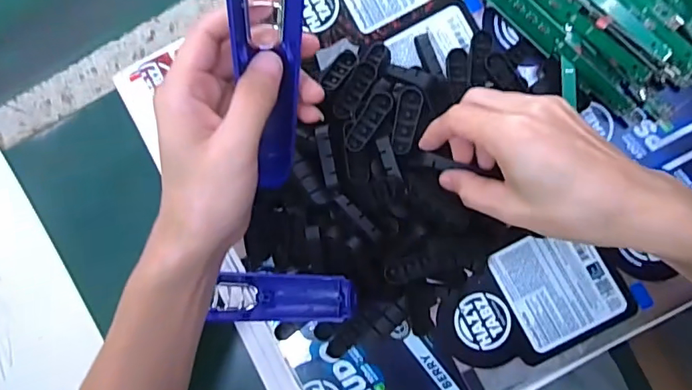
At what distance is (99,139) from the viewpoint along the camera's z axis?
1.417 feet

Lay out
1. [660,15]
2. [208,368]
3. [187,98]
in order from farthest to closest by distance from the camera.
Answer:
1. [208,368]
2. [660,15]
3. [187,98]

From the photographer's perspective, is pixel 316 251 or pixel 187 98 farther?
pixel 316 251

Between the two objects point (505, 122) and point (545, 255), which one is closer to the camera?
point (505, 122)

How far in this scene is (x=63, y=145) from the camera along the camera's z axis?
427mm

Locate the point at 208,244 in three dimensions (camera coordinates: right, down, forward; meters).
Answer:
(-0.077, 0.028, 0.281)

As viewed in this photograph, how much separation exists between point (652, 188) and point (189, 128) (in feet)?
0.824

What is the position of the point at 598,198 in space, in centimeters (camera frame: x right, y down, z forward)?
(13.7, 0.2, 27.0)

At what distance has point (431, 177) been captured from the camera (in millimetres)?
358

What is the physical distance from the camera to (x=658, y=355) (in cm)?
82.1

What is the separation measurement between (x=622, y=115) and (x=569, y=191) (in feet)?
0.536

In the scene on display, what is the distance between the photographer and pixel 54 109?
1.412 feet

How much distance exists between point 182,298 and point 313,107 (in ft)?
0.461

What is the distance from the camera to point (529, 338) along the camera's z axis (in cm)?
38.9

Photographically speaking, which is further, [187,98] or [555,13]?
[555,13]

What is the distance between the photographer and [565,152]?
274 mm

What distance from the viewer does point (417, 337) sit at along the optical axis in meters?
0.396

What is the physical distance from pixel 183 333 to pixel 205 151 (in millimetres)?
130

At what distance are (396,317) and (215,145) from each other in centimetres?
20.9

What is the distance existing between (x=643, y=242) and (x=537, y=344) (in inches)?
5.99

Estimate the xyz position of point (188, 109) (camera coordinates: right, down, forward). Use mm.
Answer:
(-83, -45, 263)

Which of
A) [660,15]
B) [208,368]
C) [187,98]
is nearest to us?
[187,98]

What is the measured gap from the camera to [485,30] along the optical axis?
1.307ft
